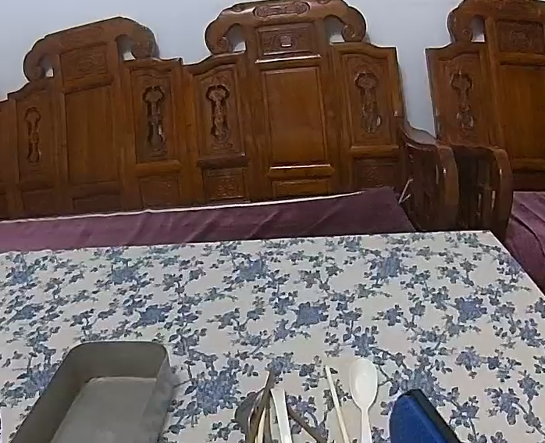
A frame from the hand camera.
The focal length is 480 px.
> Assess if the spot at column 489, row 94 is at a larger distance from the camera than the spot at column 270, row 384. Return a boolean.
true
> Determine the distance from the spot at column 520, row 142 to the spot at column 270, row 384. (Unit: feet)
4.4
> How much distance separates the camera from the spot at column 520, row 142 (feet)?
4.8
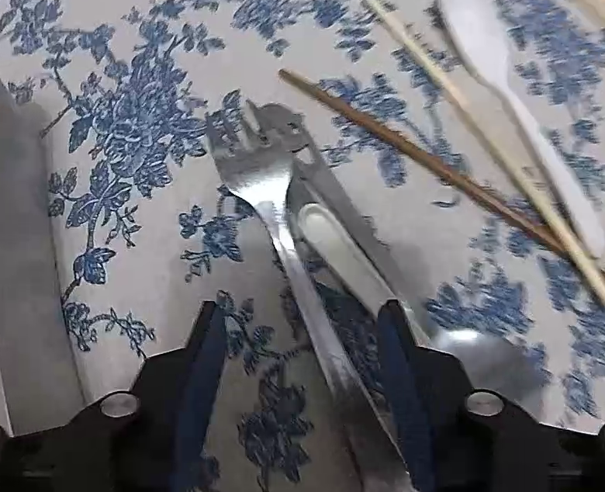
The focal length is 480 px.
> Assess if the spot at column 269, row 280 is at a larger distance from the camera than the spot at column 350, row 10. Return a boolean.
false
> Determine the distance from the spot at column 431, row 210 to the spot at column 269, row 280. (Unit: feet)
0.2
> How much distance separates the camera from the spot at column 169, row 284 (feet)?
0.6
